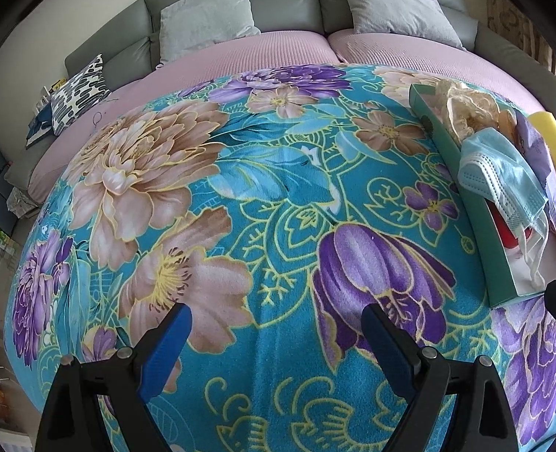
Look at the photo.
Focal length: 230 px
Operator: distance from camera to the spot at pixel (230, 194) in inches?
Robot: 6.8
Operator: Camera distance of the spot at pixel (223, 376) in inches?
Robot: 4.0
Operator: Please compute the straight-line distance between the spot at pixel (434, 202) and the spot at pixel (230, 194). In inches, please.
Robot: 6.1
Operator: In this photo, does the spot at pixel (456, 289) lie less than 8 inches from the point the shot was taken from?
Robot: Yes
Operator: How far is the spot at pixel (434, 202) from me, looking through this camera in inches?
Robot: 5.4
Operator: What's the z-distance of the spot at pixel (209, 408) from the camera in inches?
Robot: 3.6
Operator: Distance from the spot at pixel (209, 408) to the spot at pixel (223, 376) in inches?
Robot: 0.9
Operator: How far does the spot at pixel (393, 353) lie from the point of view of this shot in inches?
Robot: 2.8
